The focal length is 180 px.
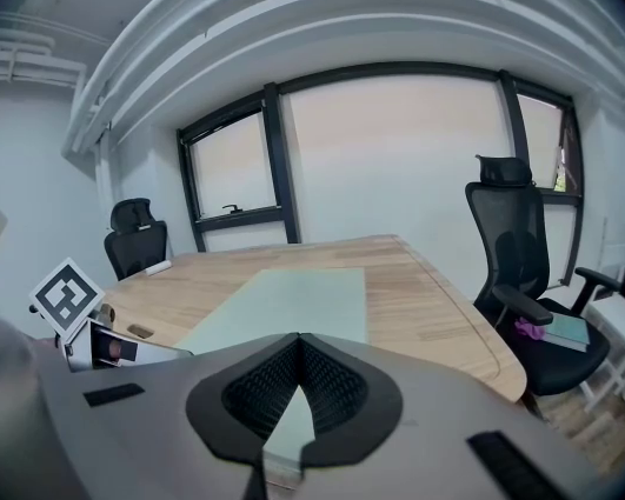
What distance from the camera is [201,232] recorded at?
131.5 cm

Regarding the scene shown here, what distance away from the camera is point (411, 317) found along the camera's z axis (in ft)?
0.866

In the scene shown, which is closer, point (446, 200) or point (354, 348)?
point (354, 348)

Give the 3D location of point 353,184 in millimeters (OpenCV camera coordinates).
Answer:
(251, -396, 1023)

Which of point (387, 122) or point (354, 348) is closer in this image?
point (354, 348)

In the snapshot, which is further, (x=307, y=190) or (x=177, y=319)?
(x=307, y=190)

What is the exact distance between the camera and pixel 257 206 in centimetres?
118.1

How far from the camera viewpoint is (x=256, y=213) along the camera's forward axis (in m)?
1.153

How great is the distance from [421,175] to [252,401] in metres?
1.200

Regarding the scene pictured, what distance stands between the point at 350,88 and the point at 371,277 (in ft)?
3.698

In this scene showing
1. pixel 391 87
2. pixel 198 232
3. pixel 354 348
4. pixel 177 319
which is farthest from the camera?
pixel 198 232

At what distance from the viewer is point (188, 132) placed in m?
1.061

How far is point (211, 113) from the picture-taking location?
3.242 ft

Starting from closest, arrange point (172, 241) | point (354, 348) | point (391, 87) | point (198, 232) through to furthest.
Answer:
point (354, 348) < point (391, 87) < point (172, 241) < point (198, 232)

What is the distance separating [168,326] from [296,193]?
99.3cm

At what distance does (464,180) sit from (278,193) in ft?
3.825

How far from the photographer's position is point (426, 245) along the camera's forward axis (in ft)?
3.384

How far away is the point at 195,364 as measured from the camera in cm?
6.5

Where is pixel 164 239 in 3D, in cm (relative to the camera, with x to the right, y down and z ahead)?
(-101.1, -6.6, 99.7)

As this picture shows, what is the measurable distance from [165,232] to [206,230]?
1.095 ft

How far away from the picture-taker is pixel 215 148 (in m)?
1.102

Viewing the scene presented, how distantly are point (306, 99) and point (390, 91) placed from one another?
0.516m

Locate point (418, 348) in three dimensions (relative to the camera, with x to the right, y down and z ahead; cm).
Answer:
(14.1, 13.2, 20.3)
